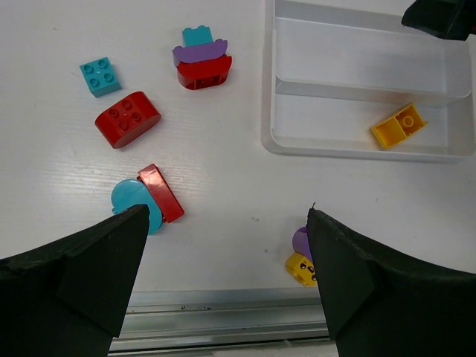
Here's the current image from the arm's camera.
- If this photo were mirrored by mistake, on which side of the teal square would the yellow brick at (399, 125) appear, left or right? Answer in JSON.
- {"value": "left"}
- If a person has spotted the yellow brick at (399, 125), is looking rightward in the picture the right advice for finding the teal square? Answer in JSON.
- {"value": "no"}
